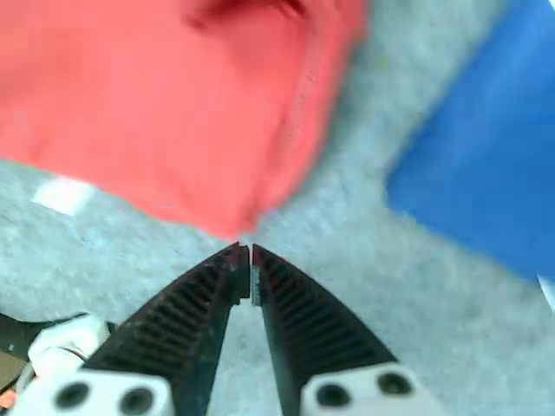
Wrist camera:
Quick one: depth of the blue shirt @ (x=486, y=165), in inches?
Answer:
~6.2in
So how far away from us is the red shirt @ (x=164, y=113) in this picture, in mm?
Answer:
~182mm
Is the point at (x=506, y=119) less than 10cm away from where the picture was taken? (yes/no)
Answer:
no
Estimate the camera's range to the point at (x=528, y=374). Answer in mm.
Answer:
~253mm
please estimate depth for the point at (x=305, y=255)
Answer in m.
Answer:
~0.220m
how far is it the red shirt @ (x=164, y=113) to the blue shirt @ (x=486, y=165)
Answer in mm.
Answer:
~140mm
